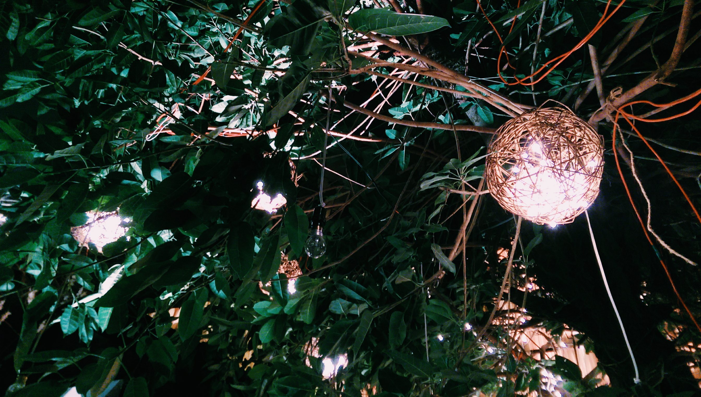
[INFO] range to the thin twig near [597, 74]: 1003 mm
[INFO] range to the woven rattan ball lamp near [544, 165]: 991 mm
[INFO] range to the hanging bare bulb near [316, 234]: 1134 mm
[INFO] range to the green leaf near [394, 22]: 730 mm
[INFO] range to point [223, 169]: 827 mm
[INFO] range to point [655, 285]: 1515 mm
